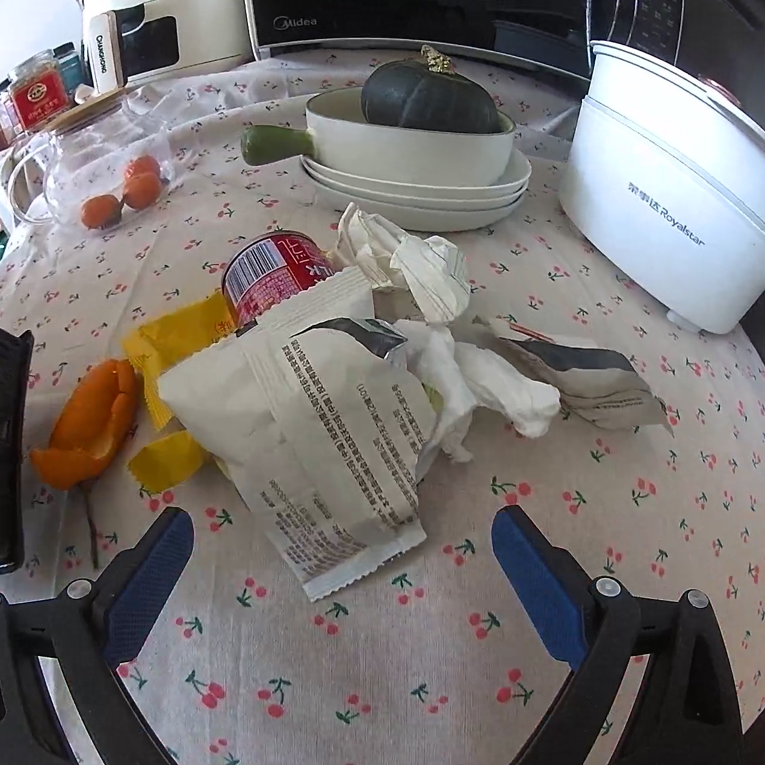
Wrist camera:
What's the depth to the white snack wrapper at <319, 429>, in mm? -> 112mm.
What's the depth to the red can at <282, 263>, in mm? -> 137mm.
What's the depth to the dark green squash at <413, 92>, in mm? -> 168mm.
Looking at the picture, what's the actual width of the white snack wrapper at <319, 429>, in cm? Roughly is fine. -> 7cm.
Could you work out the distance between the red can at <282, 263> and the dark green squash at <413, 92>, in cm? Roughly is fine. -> 16cm.
